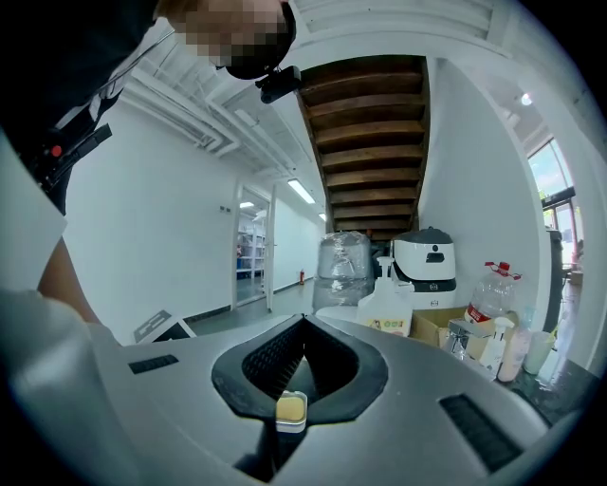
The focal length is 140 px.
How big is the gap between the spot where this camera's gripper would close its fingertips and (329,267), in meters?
1.16

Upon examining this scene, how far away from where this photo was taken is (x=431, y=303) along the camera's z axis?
824 millimetres

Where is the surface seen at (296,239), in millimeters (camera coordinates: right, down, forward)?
(-227, -137, 3845)

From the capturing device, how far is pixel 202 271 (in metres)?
1.56

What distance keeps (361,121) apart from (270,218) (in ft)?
5.58

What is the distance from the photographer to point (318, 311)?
1.01 m

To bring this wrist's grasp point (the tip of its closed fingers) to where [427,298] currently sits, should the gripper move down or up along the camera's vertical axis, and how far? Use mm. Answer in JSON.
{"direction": "down", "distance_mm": 351}

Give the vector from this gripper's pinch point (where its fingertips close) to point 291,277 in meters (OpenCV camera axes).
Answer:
(-0.333, 0.799, 3.534)

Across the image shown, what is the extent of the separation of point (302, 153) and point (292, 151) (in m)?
0.16

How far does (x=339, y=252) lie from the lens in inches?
48.20

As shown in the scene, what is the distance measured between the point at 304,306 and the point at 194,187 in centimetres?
248.4

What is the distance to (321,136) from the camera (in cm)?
131.2

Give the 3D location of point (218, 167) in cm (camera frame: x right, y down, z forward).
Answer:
(-121.4, -108.9, 169.7)

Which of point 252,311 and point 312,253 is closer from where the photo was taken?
point 252,311

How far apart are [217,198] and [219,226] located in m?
0.38

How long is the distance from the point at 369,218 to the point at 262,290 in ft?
8.12

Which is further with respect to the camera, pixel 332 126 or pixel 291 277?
pixel 291 277

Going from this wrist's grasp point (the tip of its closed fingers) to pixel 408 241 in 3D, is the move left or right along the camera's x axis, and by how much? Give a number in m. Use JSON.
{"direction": "right", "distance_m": 0.850}

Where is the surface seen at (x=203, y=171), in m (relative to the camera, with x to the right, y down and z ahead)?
(-1.308, -0.949, 1.503)

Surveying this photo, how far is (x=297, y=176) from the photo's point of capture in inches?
108.63

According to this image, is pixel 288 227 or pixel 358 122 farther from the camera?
pixel 288 227

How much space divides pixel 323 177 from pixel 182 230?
1.80 m

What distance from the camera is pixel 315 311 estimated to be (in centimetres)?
124.7

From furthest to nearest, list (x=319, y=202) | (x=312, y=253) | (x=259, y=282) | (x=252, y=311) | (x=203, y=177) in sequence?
(x=312, y=253), (x=319, y=202), (x=259, y=282), (x=252, y=311), (x=203, y=177)

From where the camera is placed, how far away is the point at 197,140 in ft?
4.14

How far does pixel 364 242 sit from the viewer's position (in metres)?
1.21

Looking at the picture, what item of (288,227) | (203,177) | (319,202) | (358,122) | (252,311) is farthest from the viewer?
(319,202)
